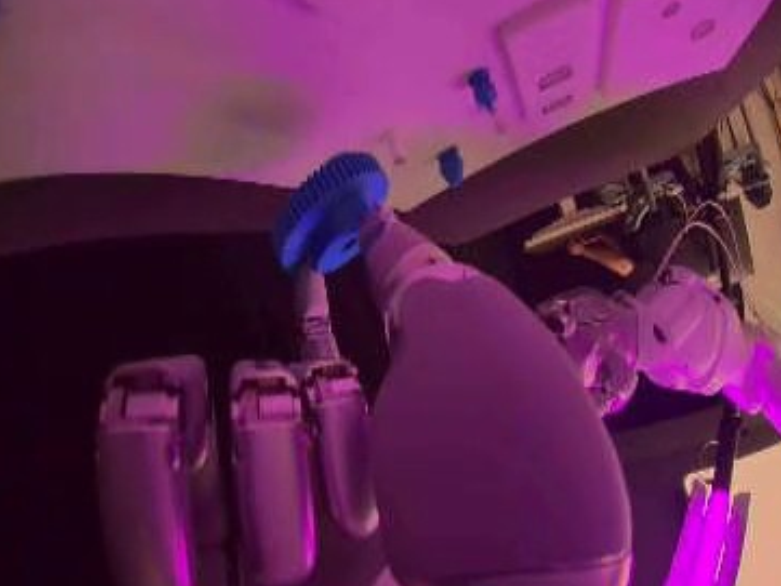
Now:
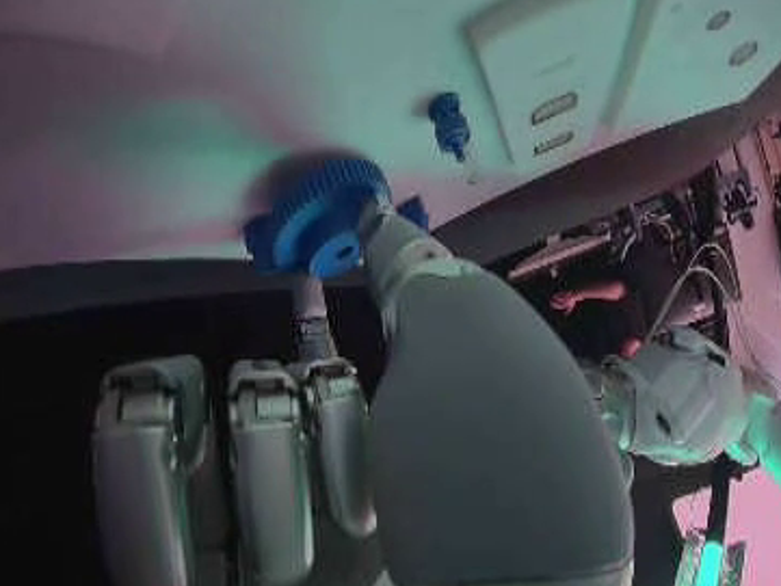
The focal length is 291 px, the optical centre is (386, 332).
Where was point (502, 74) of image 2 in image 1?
[519, 55]
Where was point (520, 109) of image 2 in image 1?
[531, 78]
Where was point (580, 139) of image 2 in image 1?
[579, 101]
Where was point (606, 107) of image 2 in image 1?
[597, 75]
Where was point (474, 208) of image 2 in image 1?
[497, 161]
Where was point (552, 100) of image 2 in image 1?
[554, 71]
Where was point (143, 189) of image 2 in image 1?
[276, 116]
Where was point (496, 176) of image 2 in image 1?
[517, 129]
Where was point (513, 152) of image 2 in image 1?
[528, 111]
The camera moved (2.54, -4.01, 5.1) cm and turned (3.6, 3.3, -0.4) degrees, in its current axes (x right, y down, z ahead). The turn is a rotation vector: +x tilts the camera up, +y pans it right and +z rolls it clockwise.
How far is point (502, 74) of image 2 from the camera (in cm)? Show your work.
Match in image 1: (519, 55)
Lens distortion: too large to triangulate
Depth by eye ≈ 8.2 cm
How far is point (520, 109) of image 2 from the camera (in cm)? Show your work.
Match in image 1: (531, 78)
Lens distortion: too large to triangulate
Depth by eye ≈ 10.2 cm
